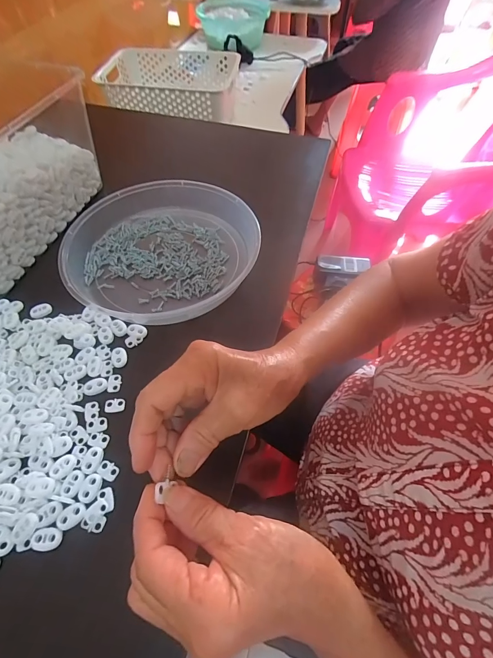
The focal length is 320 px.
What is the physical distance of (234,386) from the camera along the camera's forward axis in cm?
20.4

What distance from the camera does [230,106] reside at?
78.5 cm

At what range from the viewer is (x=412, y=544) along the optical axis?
20.3cm

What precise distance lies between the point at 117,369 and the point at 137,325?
5.3 centimetres

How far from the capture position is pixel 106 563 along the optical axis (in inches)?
17.01

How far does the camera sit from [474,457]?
17.7 centimetres

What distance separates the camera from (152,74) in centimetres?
86.6

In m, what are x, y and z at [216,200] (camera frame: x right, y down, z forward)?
(-0.042, -0.180, 0.455)

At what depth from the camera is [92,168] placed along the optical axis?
47.8 cm

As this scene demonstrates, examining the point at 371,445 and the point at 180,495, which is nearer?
the point at 180,495

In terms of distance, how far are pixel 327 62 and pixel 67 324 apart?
1.70 m

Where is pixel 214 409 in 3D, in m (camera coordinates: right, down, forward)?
(-0.021, 0.052, 0.209)

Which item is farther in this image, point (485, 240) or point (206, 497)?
point (485, 240)

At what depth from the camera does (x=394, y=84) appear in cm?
107.6

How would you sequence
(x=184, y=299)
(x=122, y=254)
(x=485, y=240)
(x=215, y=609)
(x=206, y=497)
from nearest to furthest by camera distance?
(x=215, y=609), (x=206, y=497), (x=485, y=240), (x=184, y=299), (x=122, y=254)

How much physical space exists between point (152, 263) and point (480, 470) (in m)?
0.38

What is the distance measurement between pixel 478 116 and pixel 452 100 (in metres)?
0.13

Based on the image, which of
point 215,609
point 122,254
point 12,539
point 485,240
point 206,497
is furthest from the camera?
point 122,254

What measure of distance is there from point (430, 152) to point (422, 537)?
1.40 m

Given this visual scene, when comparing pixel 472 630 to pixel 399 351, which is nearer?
pixel 472 630

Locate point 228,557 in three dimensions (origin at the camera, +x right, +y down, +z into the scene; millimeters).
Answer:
(-9, 115, 163)

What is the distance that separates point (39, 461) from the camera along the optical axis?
0.28 meters

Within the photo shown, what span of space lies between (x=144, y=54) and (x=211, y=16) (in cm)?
48.0
